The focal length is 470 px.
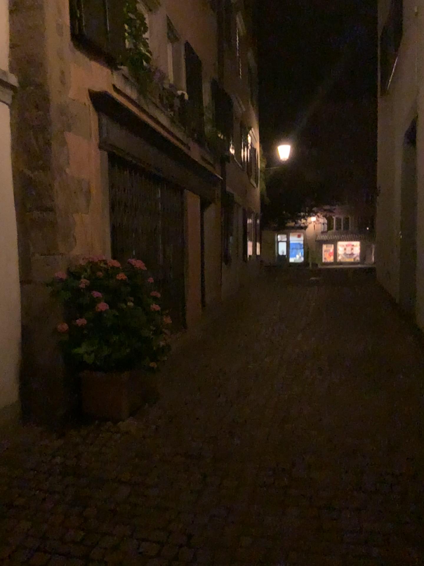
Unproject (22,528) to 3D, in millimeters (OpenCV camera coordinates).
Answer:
(-972, 1293, 2426)

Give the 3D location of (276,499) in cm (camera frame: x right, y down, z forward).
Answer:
(37, 126, 266)

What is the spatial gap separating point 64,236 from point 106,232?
67 cm

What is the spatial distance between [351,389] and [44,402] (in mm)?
2670

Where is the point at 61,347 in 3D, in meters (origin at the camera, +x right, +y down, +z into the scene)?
(-1.15, 0.54, 3.63)

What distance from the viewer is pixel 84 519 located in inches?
99.0

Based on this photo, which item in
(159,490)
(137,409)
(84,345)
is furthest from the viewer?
(137,409)

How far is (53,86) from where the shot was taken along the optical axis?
12.1 feet

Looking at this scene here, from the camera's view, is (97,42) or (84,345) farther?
(97,42)

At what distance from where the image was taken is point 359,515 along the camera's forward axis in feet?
8.10

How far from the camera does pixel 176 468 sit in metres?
3.03

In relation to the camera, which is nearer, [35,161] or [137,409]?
[35,161]

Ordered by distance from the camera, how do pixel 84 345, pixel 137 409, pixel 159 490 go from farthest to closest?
1. pixel 137 409
2. pixel 84 345
3. pixel 159 490

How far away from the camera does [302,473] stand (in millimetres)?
2926

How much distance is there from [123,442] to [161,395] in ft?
3.09

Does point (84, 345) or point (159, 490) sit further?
point (84, 345)

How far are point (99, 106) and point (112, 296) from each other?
174cm

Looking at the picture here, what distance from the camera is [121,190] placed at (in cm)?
479

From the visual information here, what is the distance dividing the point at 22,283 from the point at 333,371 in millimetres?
3129

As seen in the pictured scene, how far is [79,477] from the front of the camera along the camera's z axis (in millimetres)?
2936

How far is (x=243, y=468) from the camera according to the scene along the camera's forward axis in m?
3.02

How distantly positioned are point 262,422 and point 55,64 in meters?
3.26

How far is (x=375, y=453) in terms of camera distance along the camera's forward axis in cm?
311
